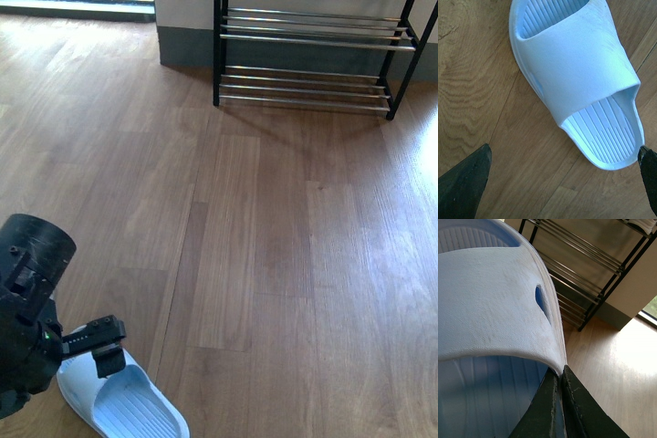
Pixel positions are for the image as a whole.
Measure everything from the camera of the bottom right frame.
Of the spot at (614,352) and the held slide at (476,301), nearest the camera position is the held slide at (476,301).
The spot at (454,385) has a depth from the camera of 13.6 centimetres.
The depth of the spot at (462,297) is 7.6 centimetres.
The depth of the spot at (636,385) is 85.1 centimetres.
